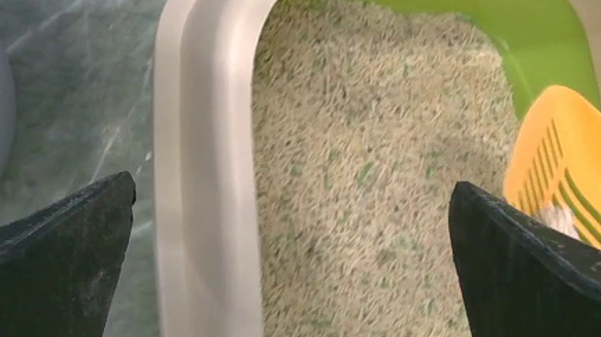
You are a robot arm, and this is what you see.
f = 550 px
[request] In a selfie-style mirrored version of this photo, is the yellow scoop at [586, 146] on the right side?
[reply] No
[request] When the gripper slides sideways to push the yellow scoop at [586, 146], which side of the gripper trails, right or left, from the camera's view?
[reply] Left
